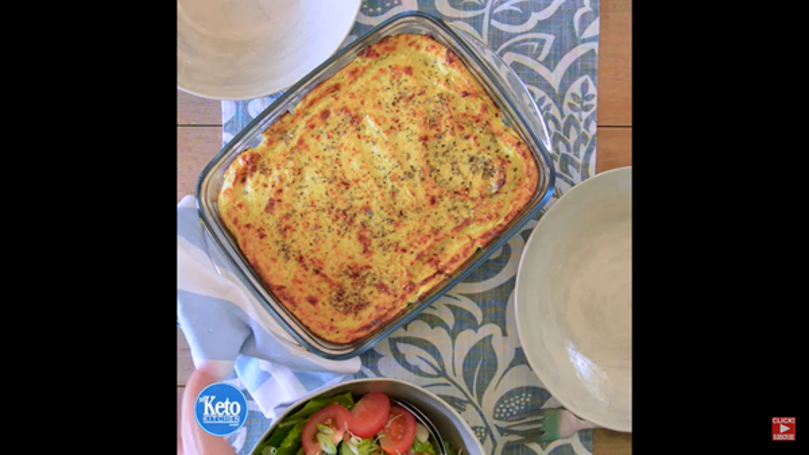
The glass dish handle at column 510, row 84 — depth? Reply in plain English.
Measured from the camera, the glass dish handle at column 510, row 84 is 104.3 centimeters away.
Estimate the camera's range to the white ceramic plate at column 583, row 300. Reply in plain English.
The distance from the camera to the white ceramic plate at column 583, row 300 is 106.1 centimeters.
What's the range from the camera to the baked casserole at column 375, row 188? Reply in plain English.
The camera depth at the baked casserole at column 375, row 188 is 103.6 centimeters.
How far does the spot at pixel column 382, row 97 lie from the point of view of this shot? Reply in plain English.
The range from the camera to the spot at pixel column 382, row 97 is 103.8 centimeters.
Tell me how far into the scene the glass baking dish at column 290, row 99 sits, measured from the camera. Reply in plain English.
The distance from the camera to the glass baking dish at column 290, row 99 comes out to 102.8 centimeters.
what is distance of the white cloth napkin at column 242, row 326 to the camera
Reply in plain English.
Measured from the camera, the white cloth napkin at column 242, row 326 is 102.7 centimeters away.
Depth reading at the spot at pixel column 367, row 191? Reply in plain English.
The spot at pixel column 367, row 191 has a depth from the camera of 103.7 centimeters.
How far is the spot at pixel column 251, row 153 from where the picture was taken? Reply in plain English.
Looking through the camera, the spot at pixel column 251, row 153 is about 102.3 centimeters away.
